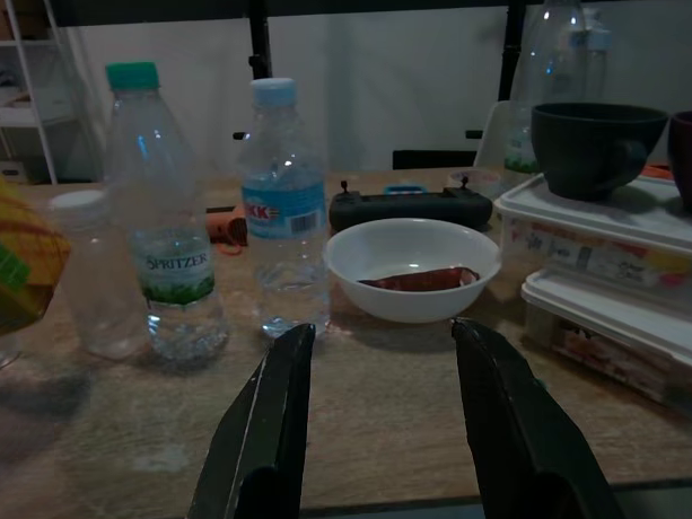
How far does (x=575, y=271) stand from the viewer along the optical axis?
0.357 metres

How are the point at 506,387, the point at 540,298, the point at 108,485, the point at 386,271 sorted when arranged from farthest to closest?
1. the point at 386,271
2. the point at 540,298
3. the point at 108,485
4. the point at 506,387

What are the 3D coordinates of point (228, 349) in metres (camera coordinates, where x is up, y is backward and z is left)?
(-0.071, -0.366, 0.093)

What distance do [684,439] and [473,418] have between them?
25.5cm

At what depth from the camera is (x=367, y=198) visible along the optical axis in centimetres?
59.4

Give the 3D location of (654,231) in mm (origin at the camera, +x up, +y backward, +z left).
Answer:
(18, -305, -203)

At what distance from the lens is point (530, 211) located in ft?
1.188

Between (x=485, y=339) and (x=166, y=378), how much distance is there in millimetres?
300

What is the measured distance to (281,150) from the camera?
306 mm

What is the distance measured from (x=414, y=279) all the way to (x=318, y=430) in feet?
0.570

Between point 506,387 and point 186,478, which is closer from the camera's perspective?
point 506,387

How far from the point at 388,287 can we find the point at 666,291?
204 millimetres

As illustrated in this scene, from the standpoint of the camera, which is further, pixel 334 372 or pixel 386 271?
pixel 386 271

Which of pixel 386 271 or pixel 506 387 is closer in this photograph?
pixel 506 387

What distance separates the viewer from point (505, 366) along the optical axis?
0.270 ft

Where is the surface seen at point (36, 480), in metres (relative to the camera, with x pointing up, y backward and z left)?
(-0.125, -0.263, 0.176)

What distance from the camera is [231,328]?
0.393 metres

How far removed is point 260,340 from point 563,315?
0.232m

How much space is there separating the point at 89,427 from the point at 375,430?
183mm

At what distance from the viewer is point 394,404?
307mm

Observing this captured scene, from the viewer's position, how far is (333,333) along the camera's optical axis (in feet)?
1.257

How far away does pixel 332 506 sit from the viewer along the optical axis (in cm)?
24.4

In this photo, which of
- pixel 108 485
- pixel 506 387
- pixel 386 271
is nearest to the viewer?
pixel 506 387
